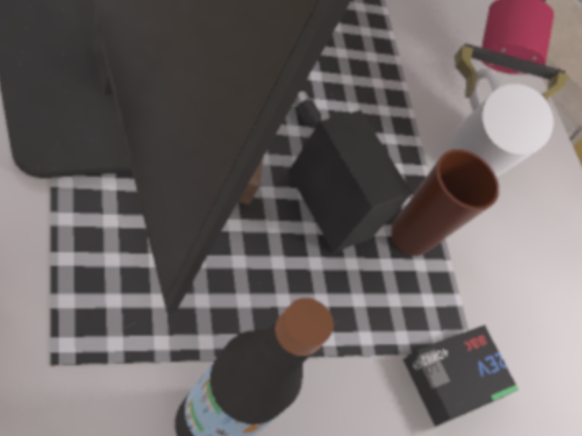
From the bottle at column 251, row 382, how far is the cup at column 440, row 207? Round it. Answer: 11 inches
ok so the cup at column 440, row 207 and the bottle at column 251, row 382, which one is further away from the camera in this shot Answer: the cup
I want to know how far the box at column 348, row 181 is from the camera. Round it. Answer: 28 inches
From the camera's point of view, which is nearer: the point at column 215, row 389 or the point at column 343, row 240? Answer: the point at column 215, row 389
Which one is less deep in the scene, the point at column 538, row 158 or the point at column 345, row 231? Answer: the point at column 345, row 231
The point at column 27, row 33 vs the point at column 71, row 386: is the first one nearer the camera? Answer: no
